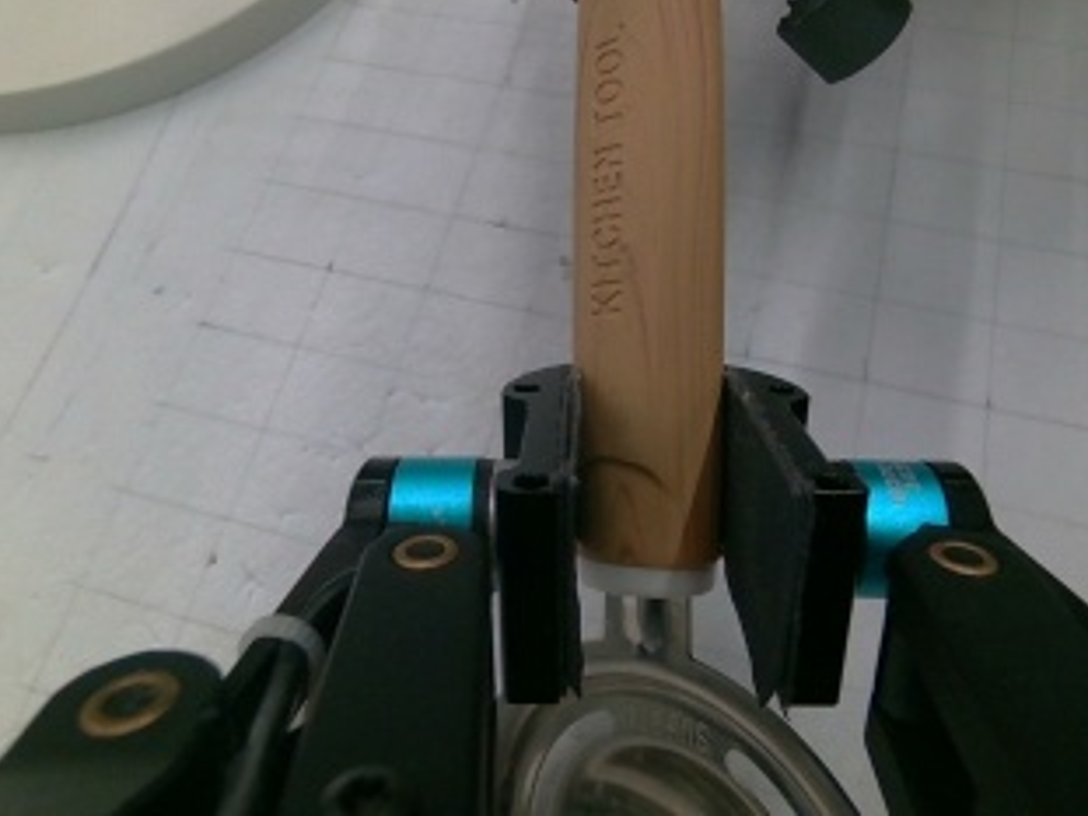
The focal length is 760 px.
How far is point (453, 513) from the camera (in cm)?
7.4
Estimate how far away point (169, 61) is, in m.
0.19
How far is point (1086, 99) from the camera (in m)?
0.18
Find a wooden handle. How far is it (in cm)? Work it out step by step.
Pixel: (648, 138)
Opposite edges: (575, 273), (722, 273)
Apparent span = 722 - 575 = 147 px
True span: about 1.8 cm
Distance from the camera = focal length * true span / apparent span = 760 * 1.8 / 147 = 9.3 cm
